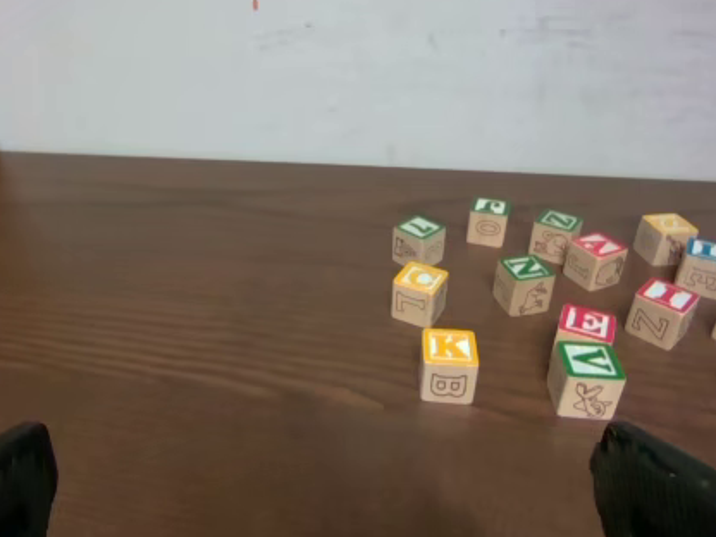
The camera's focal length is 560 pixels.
I'm checking: point (x=157, y=382) further than 20 centimetres from the camera?
yes
I'm checking: point (x=357, y=43) further than 30 centimetres from the camera?
yes
I'm checking: point (x=431, y=333) further than 58 centimetres from the camera?
no
I'm checking: point (x=43, y=484) further than 20 centimetres from the camera?
no
I'm checking: point (x=460, y=42) further than 20 centimetres from the camera?
yes
